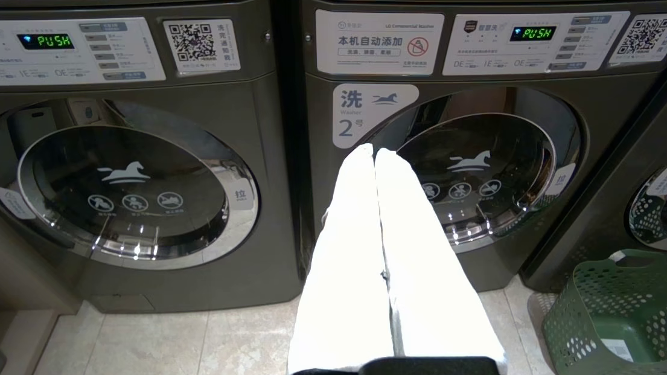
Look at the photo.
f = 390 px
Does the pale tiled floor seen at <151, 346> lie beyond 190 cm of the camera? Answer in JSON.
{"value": false}
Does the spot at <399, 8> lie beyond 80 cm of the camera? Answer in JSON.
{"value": false}
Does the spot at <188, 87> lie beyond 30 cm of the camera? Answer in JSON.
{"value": true}
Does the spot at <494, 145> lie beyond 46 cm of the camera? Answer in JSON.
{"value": true}
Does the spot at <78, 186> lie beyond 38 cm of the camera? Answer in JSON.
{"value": true}
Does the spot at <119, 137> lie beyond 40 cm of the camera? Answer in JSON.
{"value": true}
